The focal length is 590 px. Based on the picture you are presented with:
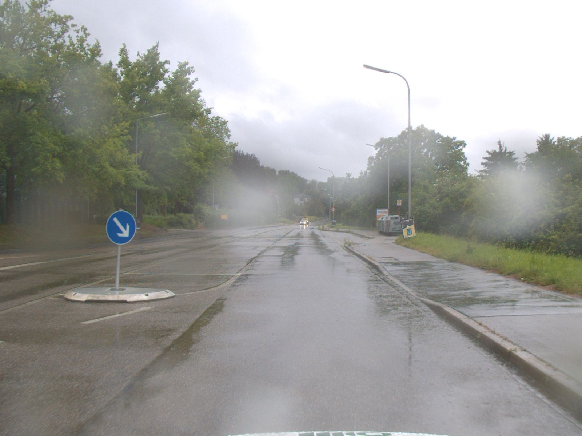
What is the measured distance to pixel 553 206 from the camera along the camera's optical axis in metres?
27.7

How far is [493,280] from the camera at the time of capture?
1218 centimetres

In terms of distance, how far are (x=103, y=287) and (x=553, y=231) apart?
2230 centimetres

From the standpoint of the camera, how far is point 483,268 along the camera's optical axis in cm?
1444

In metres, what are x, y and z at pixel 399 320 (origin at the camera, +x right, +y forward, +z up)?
(1.59, 8.51, -1.43)

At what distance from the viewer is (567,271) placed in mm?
11223

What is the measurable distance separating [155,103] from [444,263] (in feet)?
129

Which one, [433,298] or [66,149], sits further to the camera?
[66,149]

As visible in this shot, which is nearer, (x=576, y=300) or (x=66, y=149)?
(x=576, y=300)

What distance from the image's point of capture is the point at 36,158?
2819cm

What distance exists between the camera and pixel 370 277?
14805 millimetres

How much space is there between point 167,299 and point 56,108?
97.6 ft

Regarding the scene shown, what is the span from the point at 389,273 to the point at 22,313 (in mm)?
8906

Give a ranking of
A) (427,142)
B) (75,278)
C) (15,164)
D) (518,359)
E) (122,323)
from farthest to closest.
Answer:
1. (427,142)
2. (15,164)
3. (75,278)
4. (122,323)
5. (518,359)

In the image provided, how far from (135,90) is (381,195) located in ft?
105

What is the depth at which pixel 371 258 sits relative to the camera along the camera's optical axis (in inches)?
763

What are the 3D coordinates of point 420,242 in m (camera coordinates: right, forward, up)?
(5.60, 25.13, -0.99)

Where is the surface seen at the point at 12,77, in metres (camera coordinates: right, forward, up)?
(-11.88, 25.55, 5.73)

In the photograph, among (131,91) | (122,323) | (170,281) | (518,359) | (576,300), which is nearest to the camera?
(518,359)

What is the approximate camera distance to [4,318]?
8.68m

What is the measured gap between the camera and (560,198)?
93.7 feet

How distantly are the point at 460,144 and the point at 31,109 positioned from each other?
51.4m

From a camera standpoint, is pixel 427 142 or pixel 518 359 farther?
pixel 427 142
